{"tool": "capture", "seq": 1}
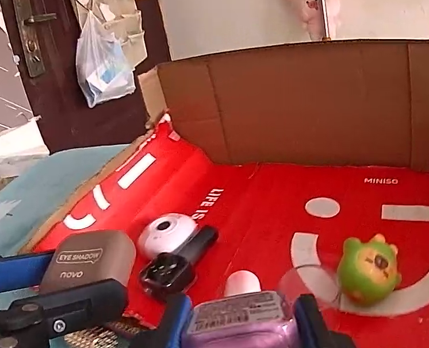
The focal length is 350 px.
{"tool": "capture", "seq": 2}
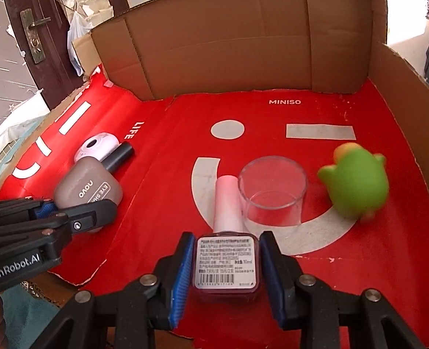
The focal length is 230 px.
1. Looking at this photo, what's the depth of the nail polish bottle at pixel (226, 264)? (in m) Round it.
0.10
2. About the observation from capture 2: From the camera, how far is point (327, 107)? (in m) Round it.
0.21
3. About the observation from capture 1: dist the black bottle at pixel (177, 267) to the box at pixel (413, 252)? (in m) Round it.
0.19
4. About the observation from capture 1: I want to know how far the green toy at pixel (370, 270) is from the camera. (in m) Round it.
0.20
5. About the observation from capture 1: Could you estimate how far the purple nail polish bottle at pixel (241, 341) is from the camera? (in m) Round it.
0.09
